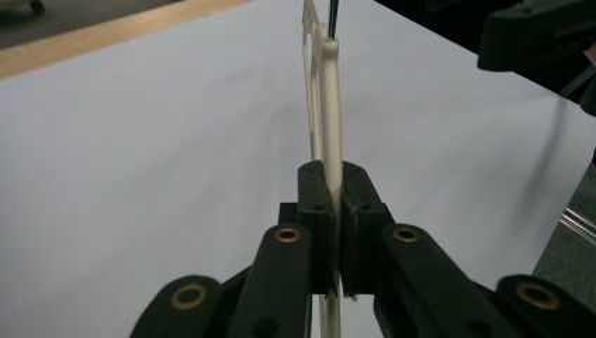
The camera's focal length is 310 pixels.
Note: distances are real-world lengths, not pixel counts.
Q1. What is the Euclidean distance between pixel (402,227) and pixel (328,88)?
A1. Approximately 1.8 in.

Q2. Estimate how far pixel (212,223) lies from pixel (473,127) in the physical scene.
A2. Approximately 12.2 in.

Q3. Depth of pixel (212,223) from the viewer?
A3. Approximately 10.0 in.

